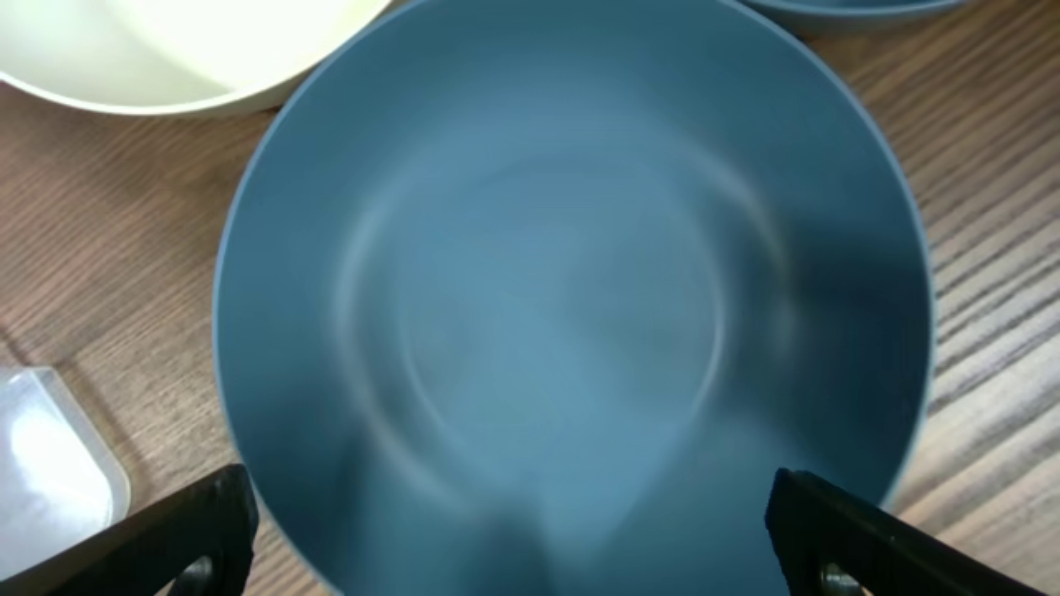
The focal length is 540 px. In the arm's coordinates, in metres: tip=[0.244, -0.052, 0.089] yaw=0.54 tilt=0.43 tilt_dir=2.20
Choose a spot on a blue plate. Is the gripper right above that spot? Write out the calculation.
Blue plate: at (572, 300)
Spot straight below the gripper: (537, 392)
Error right in the image ≈ 0.012 m
Error up in the image ≈ 0.034 m
Image right, in the arm's axes = (cos(yaw), sin(yaw)) = (cos(0.54), sin(0.54)) = (0.858, 0.514)
Image up, in the arm's axes = (-sin(yaw), cos(yaw)) = (-0.514, 0.858)
Move = error right × image right + error up × image up = 0.012 × (0.858, 0.514) + 0.034 × (-0.514, 0.858) = (-0.007, 0.035) m
Goal = tip + move = (0.244, -0.052) + (-0.007, 0.035) = (0.237, -0.017) m
Length of the move = √((-0.007)² + 0.035²) = 0.036 m
Lined up (within 0.02 m)? 0.036 ≥ 0.02, so no
